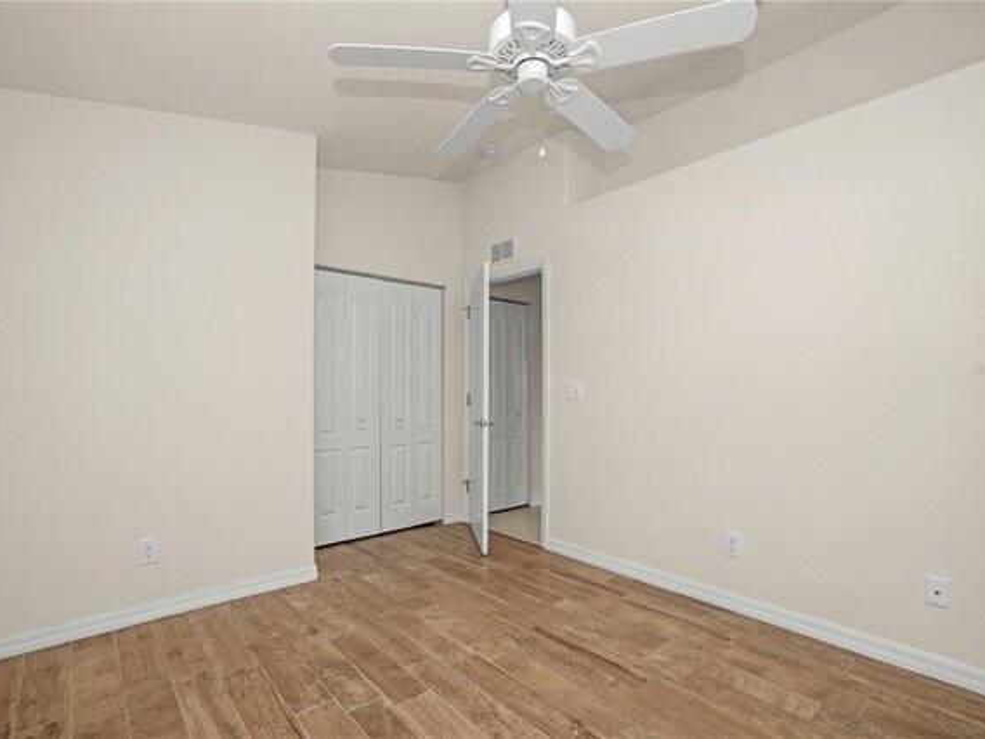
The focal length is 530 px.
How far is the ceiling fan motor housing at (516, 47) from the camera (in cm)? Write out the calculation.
Endpoints: (487, 41), (577, 41)
Actual size ≈ 28.9 cm
Size in pixels = 577 - 487 = 90 px
Distance = focal length * actual size / size in pixels = 530 * 28.9 / 90 = 170.2 cm
